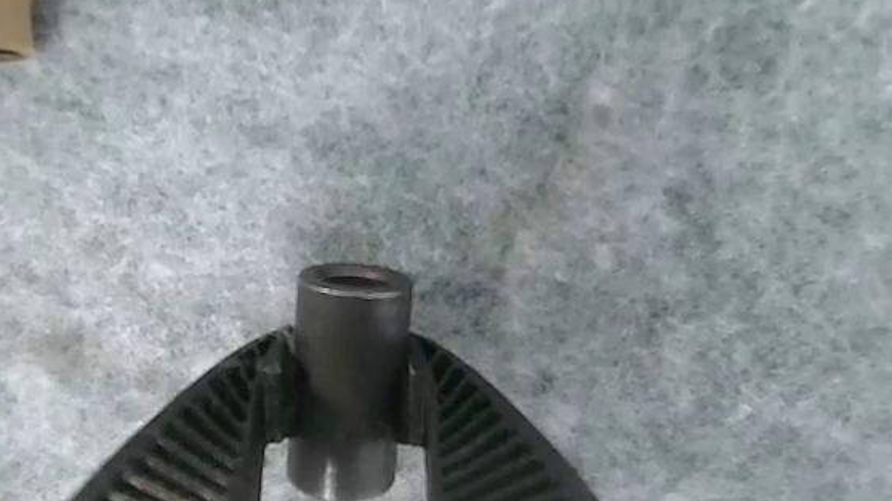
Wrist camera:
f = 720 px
Judging from the image, the dark cylindrical metal sleeve at (351, 304) is about 4 centimeters long.
